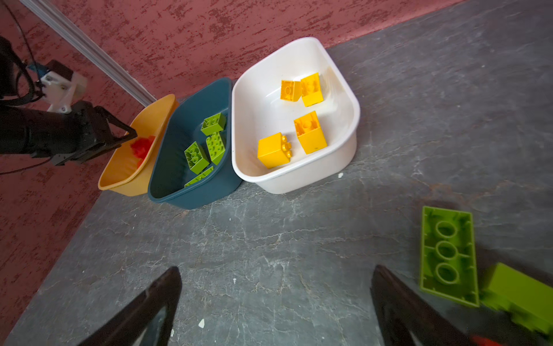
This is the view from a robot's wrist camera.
<question>If I wanted my jaws lined up with the blue tub seen at (208, 102), how far would I slide sideways? (Unit: cm) Answer in a sentence.</question>
<answer>The TCP must translate sideways to align with the blue tub seen at (208, 102), by 14.0 cm left.</answer>
<question>If I wanted my jaws lined up with the green brick seen at (448, 254), how far would I slide sideways? (Unit: cm) Answer in a sentence.</question>
<answer>The TCP must translate sideways to align with the green brick seen at (448, 254), by 14.4 cm right.</answer>
<question>If I wanted my jaws lined up with the yellow brick seen at (310, 133), how far would I slide sideways? (Unit: cm) Answer in a sentence.</question>
<answer>The TCP must translate sideways to align with the yellow brick seen at (310, 133), by 5.0 cm right.</answer>
<question>If I wanted my jaws lined up with the white plastic tub seen at (263, 116), how far would I slide sideways? (Unit: cm) Answer in a sentence.</question>
<answer>The TCP must translate sideways to align with the white plastic tub seen at (263, 116), by 1.3 cm left.</answer>
<question>From the fingertips, how far forward (along the gripper axis) is the blue tub seen at (208, 102)? (Unit: cm) Answer in a sentence.</question>
<answer>Along where the gripper points, the separation between its tips and the blue tub seen at (208, 102) is 39.2 cm.</answer>
<question>How far is the yellow brick seen at (310, 133) from me, looking through this camera? (Unit: cm) Answer in a sentence.</question>
<answer>The yellow brick seen at (310, 133) has a depth from the camera of 24.8 cm.</answer>
<question>What distance is the white plastic tub seen at (263, 116) from the camera at? (Unit: cm) Answer in a sentence.</question>
<answer>From where the picture was taken, the white plastic tub seen at (263, 116) is about 37.7 cm away.</answer>
